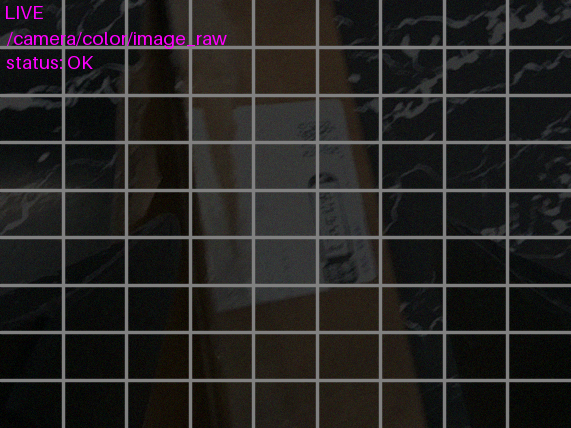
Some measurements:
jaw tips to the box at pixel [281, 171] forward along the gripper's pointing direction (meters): 0.04
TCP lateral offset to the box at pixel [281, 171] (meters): left 0.01
